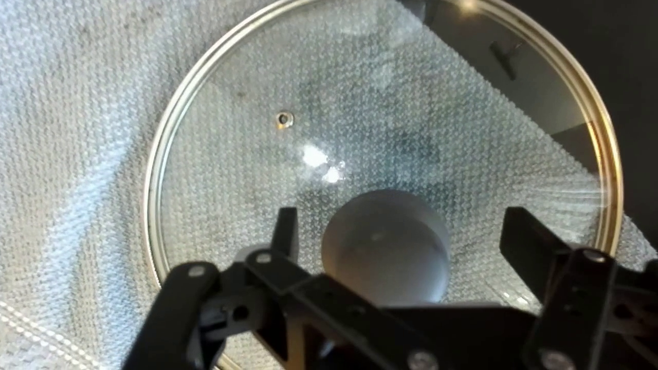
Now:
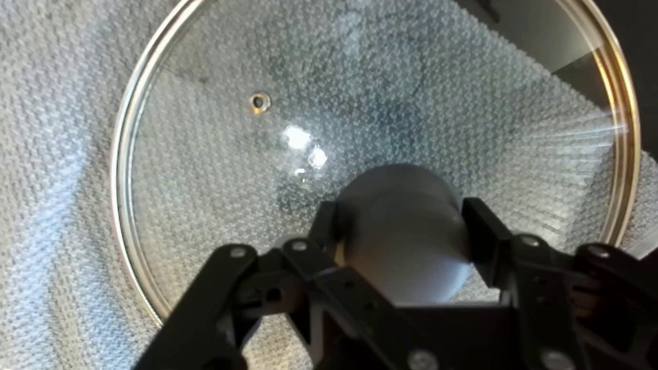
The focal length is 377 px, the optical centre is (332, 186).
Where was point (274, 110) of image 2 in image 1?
[296, 128]
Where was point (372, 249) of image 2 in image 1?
[358, 258]
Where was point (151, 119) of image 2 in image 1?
[192, 121]
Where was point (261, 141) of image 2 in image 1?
[281, 153]
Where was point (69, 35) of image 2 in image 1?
[139, 43]
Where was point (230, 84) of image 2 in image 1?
[262, 101]
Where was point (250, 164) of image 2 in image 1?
[268, 171]
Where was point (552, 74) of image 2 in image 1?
[545, 133]
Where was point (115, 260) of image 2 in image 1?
[137, 237]
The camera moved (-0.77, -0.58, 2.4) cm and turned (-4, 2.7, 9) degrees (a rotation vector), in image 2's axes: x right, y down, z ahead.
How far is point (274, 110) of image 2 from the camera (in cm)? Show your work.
Match in image 1: (296, 128)
Lens distortion: small
Without the rotation = (296, 128) rotated by (4, -2.7, -9) degrees = (267, 108)
Disparity in x = 267 − 274 = -7 px, too small to triangulate
Depth ≈ 18.3 cm
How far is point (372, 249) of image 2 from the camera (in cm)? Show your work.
Match in image 1: (358, 258)
Lens distortion: small
Without the rotation = (358, 258) rotated by (4, -2.7, -9) degrees = (349, 227)
Disparity in x = 349 − 372 = -23 px
Pixels from centre = 349 − 332 = 17 px
Depth = (focal length × move right − pixels from centre × move ahead) / disparity = (377 × (-0.77) − 17 × 2.4) / (-23) = (-290.29 − 40.8) / (-23) = -331.09 / (-23) = 14.4 cm
